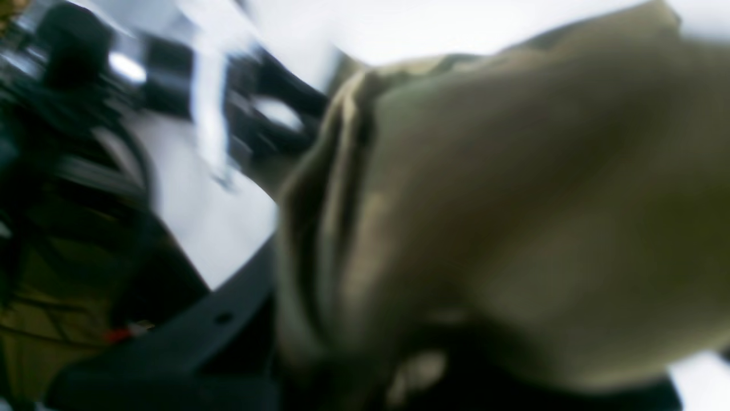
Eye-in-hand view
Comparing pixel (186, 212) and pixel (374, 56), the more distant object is pixel (186, 212).
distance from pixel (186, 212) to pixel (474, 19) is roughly 370 millimeters
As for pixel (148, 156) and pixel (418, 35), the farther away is pixel (148, 156).
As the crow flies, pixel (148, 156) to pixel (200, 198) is 148 millimeters.
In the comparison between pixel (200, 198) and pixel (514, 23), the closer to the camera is pixel (514, 23).
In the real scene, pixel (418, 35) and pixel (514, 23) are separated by 84 millimeters, point to point.
